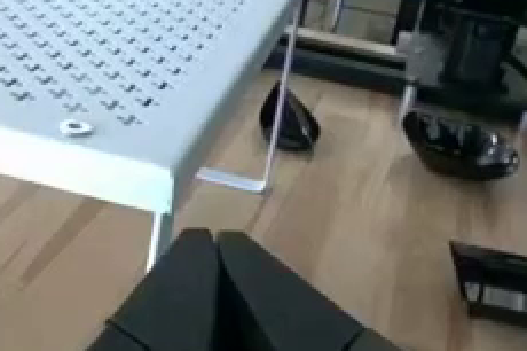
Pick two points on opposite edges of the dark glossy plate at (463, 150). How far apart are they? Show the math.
Actual size ≈ 8.7 cm
Opposite edges: (405, 136), (519, 164)
Size in the image = √((519 − 405)² + (164 − 136)²) = 117 px
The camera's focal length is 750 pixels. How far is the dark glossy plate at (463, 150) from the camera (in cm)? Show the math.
Distance = focal length × actual size ÷ size in the image = 750 × 8.7 ÷ 117 = 55.8 cm
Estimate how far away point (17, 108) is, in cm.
20.6
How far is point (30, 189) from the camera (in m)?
0.480
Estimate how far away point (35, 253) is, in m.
0.418
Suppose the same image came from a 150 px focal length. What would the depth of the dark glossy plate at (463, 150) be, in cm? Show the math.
Distance = focal length × actual size ÷ size in the image = 150 × 8.7 ÷ 117 = 11.2 cm
